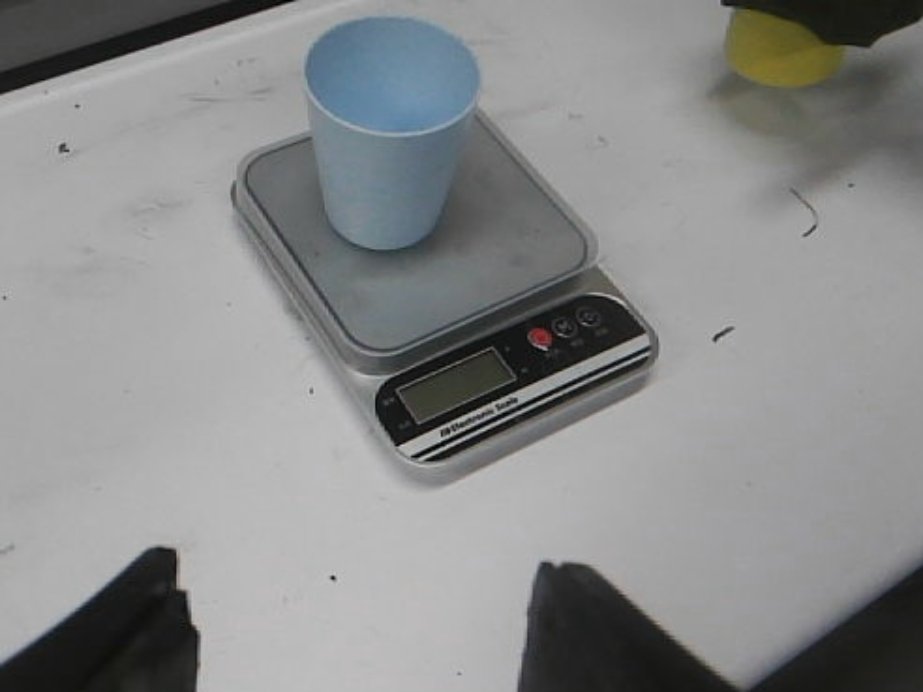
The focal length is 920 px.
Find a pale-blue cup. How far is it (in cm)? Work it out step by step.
Location: (394, 83)
Edges: (312, 133), (466, 133)
Apparent size = 466 - 312 = 154 px
Real size: about 6.5 cm
Depth = focal length * real size / apparent size = 920 * 6.5 / 154 = 38.8 cm
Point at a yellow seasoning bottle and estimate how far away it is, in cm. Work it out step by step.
Location: (773, 51)
Edges: (727, 37), (834, 70)
Apparent size = sqrt((834 - 727)^2 + (70 - 37)^2) = 112 px
Real size: about 6.1 cm
Depth = focal length * real size / apparent size = 920 * 6.1 / 112 = 50.1 cm
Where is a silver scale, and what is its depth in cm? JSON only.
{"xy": [477, 338], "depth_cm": 43.8}
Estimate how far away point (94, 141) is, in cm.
53.1
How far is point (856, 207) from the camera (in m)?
0.53
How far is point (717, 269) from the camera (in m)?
0.50
